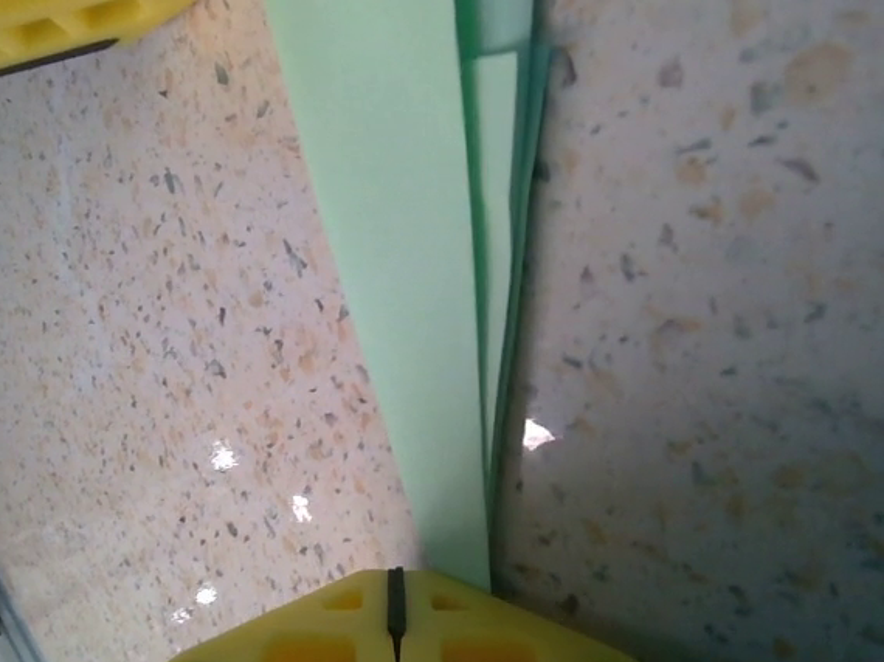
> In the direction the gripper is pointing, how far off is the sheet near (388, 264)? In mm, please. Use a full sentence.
The forward distance from the fingertips along the approach axis to the sheet near (388, 264) is 8 mm.
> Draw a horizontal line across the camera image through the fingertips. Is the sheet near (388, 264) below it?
No.
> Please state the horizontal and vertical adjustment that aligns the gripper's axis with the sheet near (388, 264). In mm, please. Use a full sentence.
Getting the TCP in line with the sheet near (388, 264) takes 2 mm to the left and 51 mm up.
